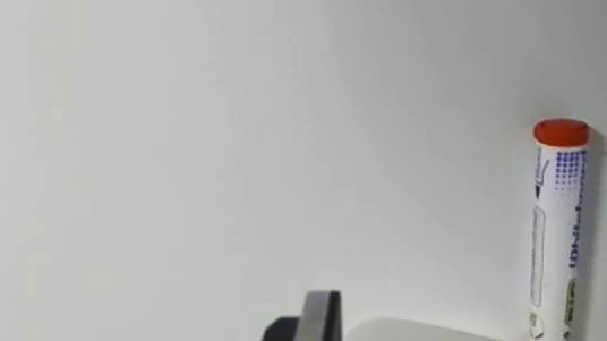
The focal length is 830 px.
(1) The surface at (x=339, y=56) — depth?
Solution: Around 300 millimetres.
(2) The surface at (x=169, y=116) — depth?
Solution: Around 300 millimetres.
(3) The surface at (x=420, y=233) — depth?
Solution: Around 326 millimetres.
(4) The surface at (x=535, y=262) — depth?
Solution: Around 333 millimetres.
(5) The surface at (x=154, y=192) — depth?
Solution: Around 308 millimetres.
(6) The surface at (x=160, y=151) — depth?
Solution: Around 303 millimetres.
